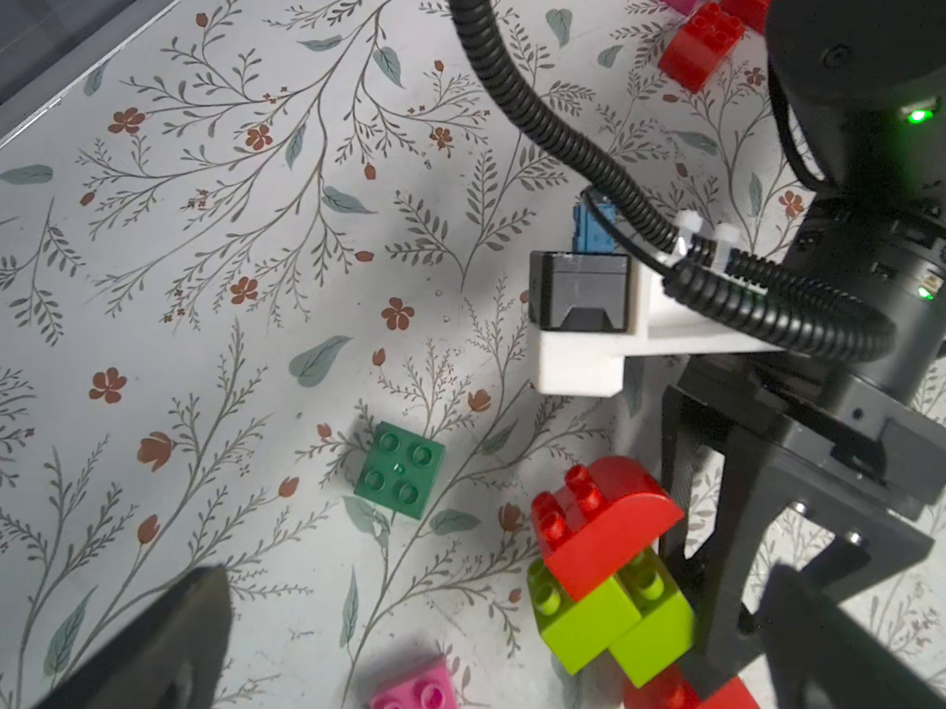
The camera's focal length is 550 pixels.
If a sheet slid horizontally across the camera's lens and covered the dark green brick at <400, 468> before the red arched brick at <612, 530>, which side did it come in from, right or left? left
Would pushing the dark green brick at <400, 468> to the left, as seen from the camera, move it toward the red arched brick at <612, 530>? no
